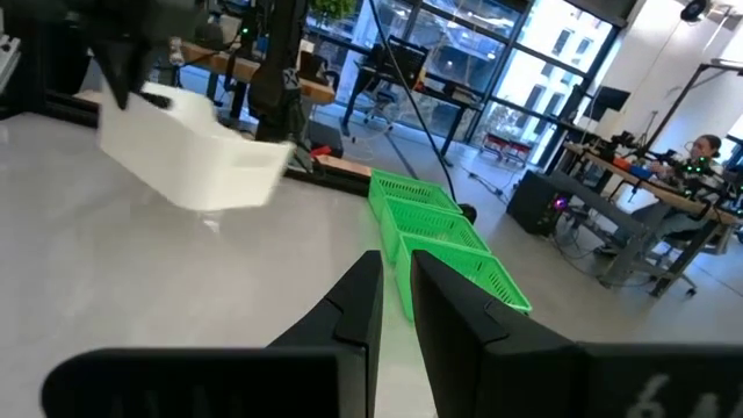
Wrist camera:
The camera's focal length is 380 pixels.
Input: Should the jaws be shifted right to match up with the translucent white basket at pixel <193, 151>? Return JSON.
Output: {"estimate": false}
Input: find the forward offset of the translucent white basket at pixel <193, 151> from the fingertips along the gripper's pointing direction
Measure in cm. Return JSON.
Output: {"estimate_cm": 27.1}
